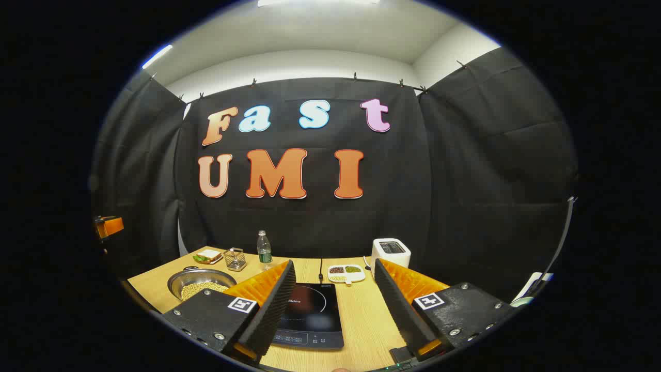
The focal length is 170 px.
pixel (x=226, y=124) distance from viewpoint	899 mm
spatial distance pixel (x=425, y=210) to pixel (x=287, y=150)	956 mm
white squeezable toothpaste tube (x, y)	No white squeezable toothpaste tube visible
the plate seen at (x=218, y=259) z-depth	643 mm
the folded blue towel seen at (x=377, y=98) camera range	Not visible
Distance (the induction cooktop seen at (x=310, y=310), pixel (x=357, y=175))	804 mm
